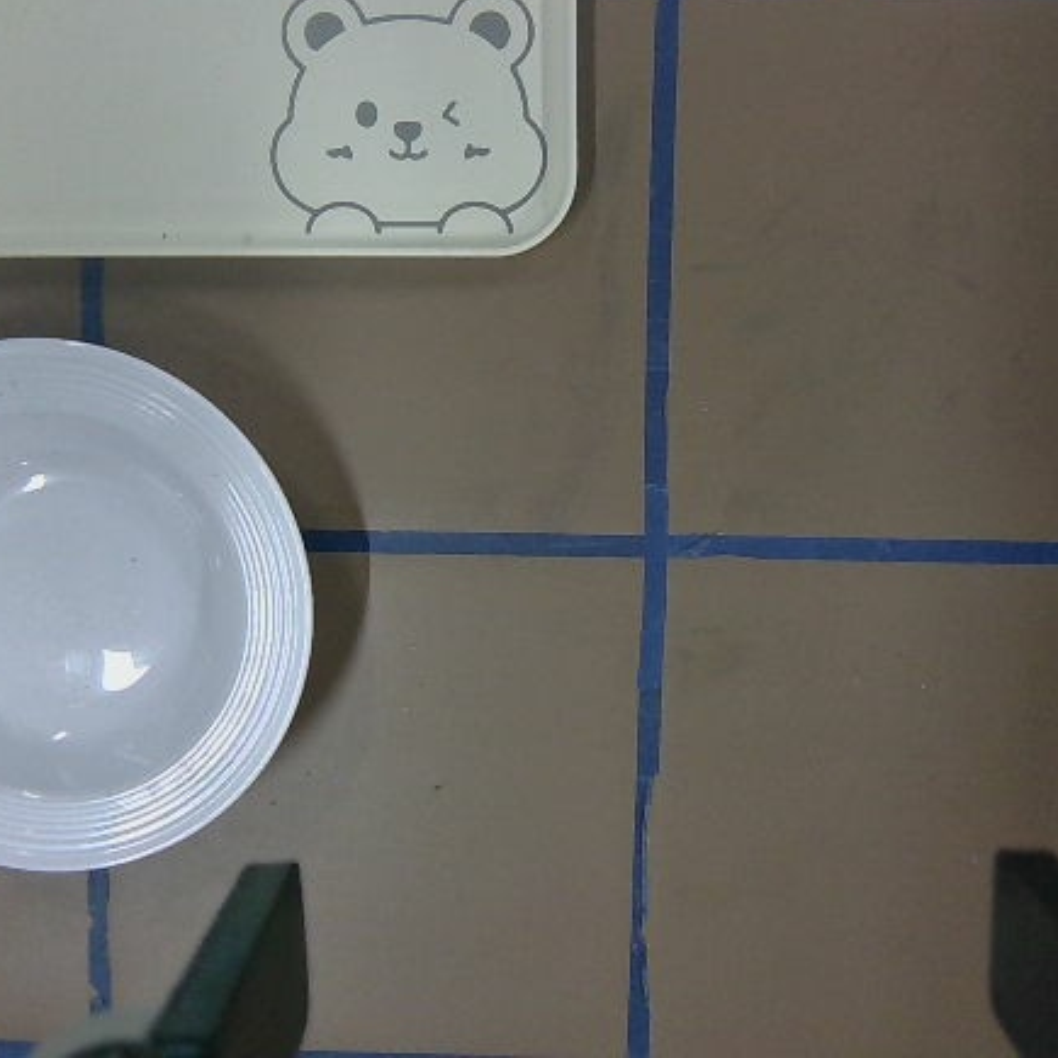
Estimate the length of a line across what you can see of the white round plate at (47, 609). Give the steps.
Physical span ≈ 22.2 cm
Opposite edges: (46, 341), (46, 869)
Span in the image = 869 - 341 = 528 px
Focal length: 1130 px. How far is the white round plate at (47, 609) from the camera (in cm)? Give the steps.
Depth = focal length * physical span / span in the image = 1130 * 22.2 / 528 = 47.5 cm
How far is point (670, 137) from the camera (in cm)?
47.6
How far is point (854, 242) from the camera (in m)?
0.48
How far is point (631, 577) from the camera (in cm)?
49.5
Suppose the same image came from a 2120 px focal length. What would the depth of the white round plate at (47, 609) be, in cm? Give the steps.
Depth = focal length * physical span / span in the image = 2120 * 22.2 / 528 = 89.1 cm
